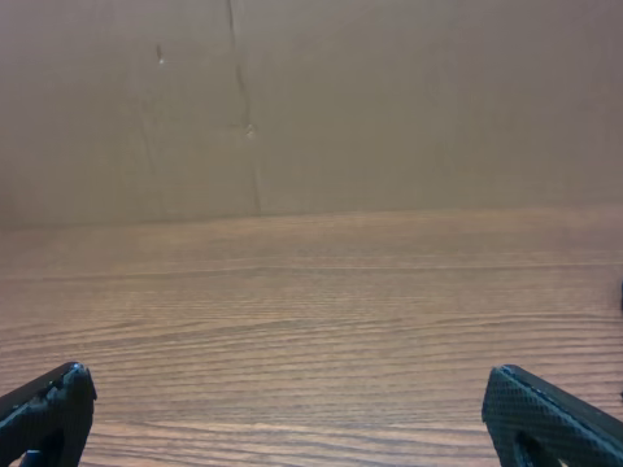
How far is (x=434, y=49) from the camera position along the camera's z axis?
52.8 centimetres

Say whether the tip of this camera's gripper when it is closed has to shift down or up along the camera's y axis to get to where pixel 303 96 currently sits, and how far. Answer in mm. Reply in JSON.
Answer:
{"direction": "up", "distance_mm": 216}

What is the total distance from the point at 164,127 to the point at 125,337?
0.31 m

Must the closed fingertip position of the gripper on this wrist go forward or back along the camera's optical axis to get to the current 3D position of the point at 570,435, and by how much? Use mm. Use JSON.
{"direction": "back", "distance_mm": 24}

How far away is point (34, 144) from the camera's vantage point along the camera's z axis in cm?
59.7

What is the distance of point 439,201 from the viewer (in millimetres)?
623

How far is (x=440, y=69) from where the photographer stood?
1.767ft

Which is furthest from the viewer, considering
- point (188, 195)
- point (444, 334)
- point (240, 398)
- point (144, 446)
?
point (188, 195)

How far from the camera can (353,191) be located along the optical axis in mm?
620

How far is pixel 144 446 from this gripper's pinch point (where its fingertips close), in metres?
0.26

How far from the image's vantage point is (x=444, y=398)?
31.7 centimetres

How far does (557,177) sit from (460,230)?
17.2 centimetres

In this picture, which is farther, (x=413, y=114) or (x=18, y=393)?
(x=413, y=114)

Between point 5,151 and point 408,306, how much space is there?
2.018 feet

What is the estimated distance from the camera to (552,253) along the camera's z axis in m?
0.49

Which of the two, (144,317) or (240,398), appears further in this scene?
(144,317)

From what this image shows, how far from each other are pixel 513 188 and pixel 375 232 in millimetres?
215

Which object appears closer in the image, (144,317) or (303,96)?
(144,317)

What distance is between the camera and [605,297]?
1.355 ft

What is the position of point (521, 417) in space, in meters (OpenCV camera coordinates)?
(0.041, 0.036, 0.084)

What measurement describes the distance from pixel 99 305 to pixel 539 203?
596 mm

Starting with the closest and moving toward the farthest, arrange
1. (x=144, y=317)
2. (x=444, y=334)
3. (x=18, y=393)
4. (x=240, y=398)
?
1. (x=18, y=393)
2. (x=240, y=398)
3. (x=444, y=334)
4. (x=144, y=317)

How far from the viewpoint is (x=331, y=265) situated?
1.636ft

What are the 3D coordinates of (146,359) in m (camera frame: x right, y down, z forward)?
(-0.149, 0.114, 0.371)

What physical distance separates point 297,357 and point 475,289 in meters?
0.20

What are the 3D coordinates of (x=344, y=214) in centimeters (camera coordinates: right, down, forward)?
(4.8, -2.8, 62.7)

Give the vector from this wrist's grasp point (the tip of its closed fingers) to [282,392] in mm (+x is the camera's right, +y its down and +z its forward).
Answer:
(-18, 91, 236)
